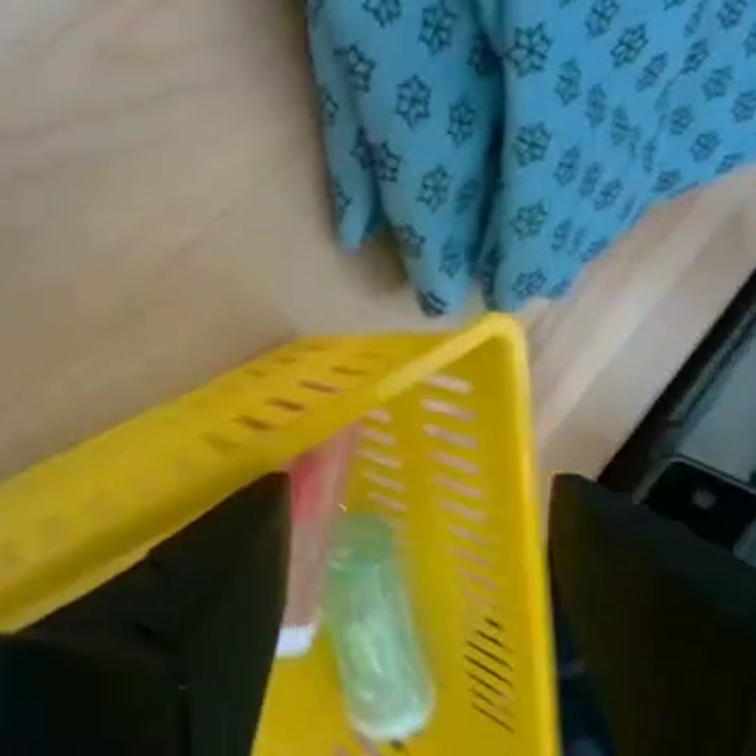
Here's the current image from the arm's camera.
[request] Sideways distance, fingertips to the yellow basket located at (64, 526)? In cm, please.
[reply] 5.6 centimetres to the left
